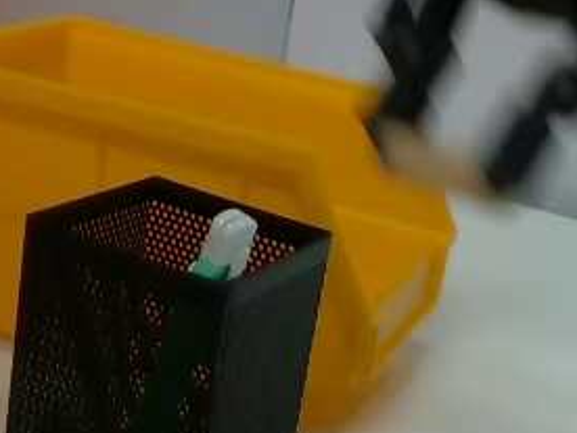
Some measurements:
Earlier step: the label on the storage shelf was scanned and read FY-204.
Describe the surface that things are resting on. They are on a plain, pale surface that looks white or light grey.
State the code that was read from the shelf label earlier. The shelf label read FY-204.
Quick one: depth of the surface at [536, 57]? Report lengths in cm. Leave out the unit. 91.1
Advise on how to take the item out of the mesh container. Grip its exposed white end and lift it straight up so the container doesn't tip over.
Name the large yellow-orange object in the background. A plastic storage bin
